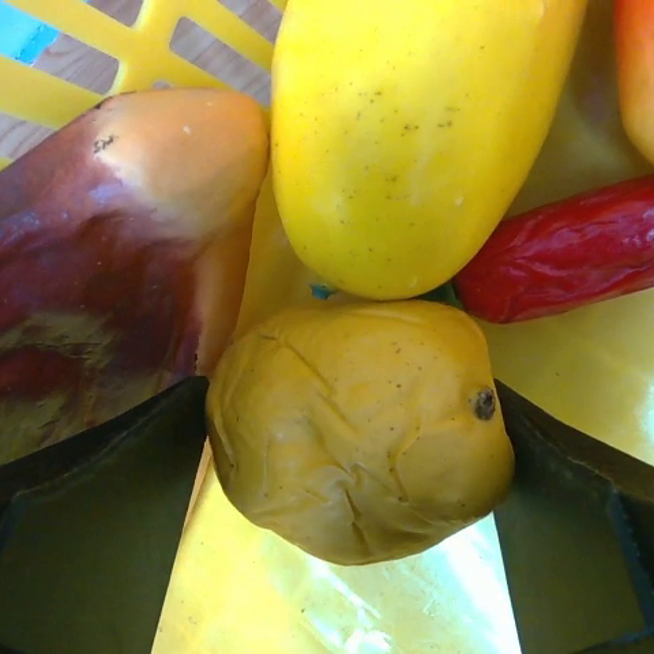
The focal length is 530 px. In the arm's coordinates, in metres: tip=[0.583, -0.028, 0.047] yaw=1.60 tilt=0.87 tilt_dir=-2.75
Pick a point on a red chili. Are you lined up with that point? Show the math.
Red chili: at (589, 248)
Where the gripper would land if lowered vertically: (342, 393)
Gap right in the image ≈ 0.062 m
Gap up in the image ≈ 0.039 m
Image right, in the arm's axes = (cos(yaw), sin(yaw)) = (cos(1.60), sin(1.60)) = (-0.029, 1.000)
Image up, in the arm's axes = (-sin(yaw), cos(yaw)) = (-1.000, -0.029)
Move = gap right * image right + gap up * image up = 0.062 * (-0.029, 1.000) + 0.039 * (-1.000, -0.029) = (-0.041, 0.061) m
Target = tip + move = (0.583, -0.028) + (-0.041, 0.061) = (0.542, 0.033) m
Distance to move = sqrt((-0.041)^2 + 0.061^2) = 0.073 m
Lined up (within 0.02 m)? 0.073 >= 0.02, so no
